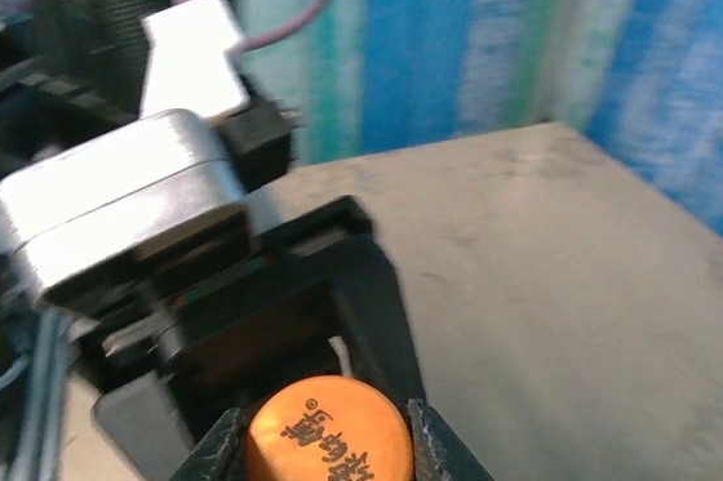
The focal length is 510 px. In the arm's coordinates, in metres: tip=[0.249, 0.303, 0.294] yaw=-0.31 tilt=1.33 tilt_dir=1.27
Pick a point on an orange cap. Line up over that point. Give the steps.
Orange cap: at (329, 458)
Spot straight below the gripper: (330, 433)
Offset right in the image ≈ 0.000 m
Offset up in the image ≈ -0.011 m
Image right, in the arm's axes = (cos(yaw), sin(yaw)) = (cos(-0.31), sin(-0.31)) = (0.952, -0.305)
Image up, in the arm's axes = (-sin(yaw), cos(yaw)) = (0.305, 0.952)
Move = offset right × image right + offset up × image up = 0.000 × (0.952, -0.305) + (-0.011) × (0.305, 0.952) = (-0.003, -0.010) m
New position = tip + move = (0.249, 0.303) + (-0.003, -0.010) = (0.246, 0.293) m
Distance to move = √((-0.003)² + (-0.010)²) = 0.010 m
Lined up to begin with (within 0.02 m)? 0.010 < 0.02, so yes
